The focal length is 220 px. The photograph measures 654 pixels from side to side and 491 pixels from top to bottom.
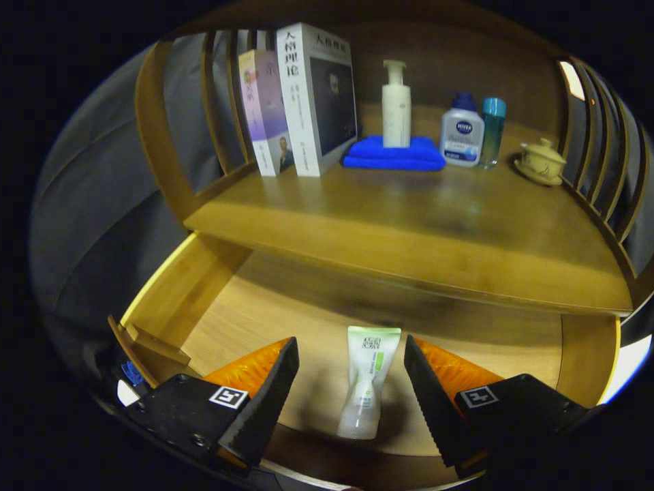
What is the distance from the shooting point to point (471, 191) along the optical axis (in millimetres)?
208

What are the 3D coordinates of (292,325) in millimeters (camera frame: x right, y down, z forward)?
(-41, 102, 234)

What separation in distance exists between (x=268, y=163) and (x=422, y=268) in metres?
0.261

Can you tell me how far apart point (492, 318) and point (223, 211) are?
350 millimetres

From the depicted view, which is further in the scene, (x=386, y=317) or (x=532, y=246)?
(x=386, y=317)

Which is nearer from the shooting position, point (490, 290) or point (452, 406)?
point (452, 406)

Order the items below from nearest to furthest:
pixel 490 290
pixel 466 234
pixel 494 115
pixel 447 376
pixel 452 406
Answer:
pixel 452 406 < pixel 447 376 < pixel 490 290 < pixel 466 234 < pixel 494 115

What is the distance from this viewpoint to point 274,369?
0.098 metres

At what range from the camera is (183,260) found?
23.4 cm

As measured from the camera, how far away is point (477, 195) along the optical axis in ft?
0.660

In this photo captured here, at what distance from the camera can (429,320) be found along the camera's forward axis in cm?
20.9

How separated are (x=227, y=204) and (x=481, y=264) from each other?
0.281 metres

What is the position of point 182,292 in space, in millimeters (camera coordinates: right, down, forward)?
(-184, 64, 232)

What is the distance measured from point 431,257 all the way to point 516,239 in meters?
0.091

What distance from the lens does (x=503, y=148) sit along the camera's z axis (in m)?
0.273

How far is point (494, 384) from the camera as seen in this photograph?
5.3 cm

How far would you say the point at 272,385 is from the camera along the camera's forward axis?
0.085 m

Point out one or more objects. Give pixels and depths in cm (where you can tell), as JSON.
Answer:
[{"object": "slim teal bottle", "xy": [493, 129], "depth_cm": 20.5}, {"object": "wooden drawer", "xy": [187, 293], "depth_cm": 23.9}, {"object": "blue cap", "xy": [462, 101], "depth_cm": 19.1}, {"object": "small lidded cup", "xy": [541, 161]}, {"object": "countertop", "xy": [405, 225], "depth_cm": 17.7}, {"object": "white pump bottle", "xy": [396, 103], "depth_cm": 24.5}]
